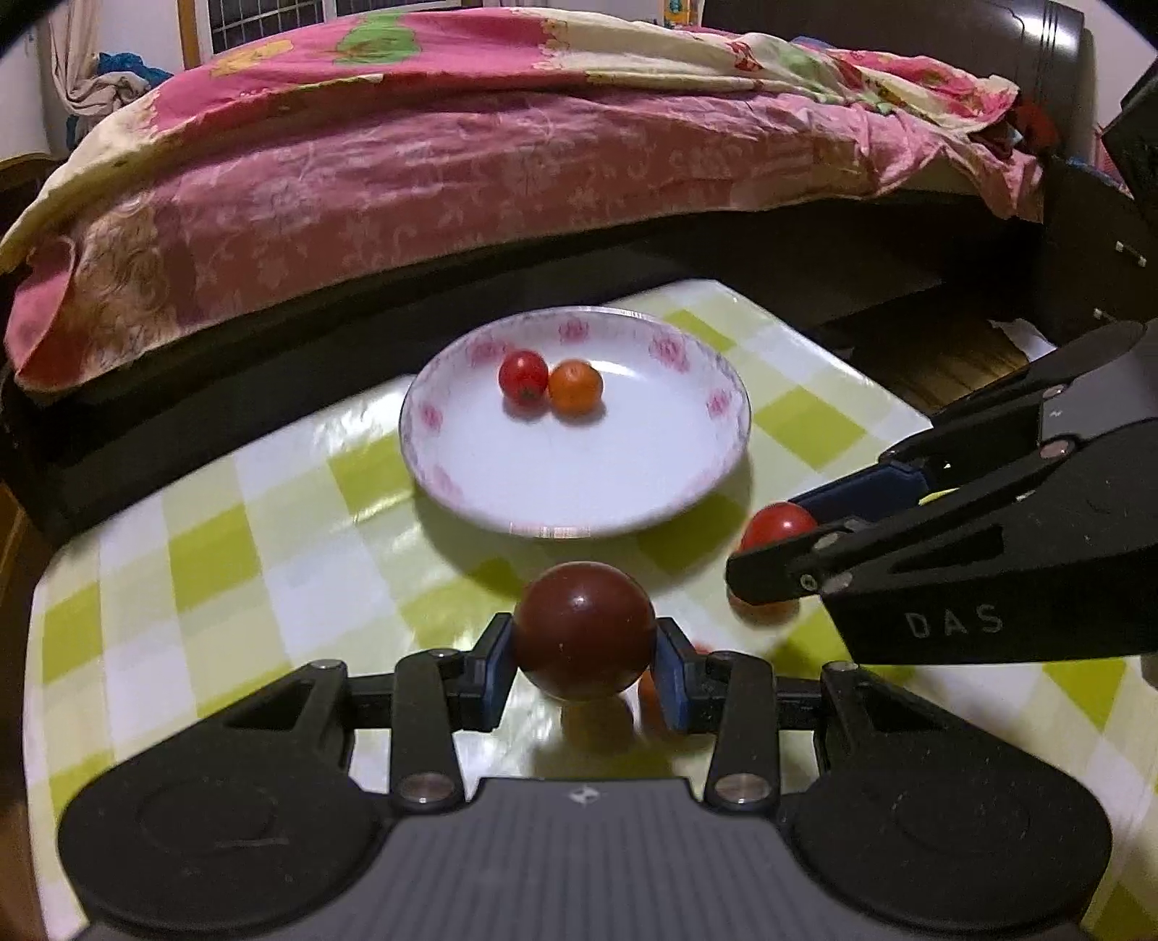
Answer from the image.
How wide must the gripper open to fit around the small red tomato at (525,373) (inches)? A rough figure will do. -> 1 in.
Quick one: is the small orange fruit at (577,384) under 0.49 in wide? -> No.
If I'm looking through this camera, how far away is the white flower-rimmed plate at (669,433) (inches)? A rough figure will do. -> 12 in.
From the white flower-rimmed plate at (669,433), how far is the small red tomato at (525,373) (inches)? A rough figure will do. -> 3 in.
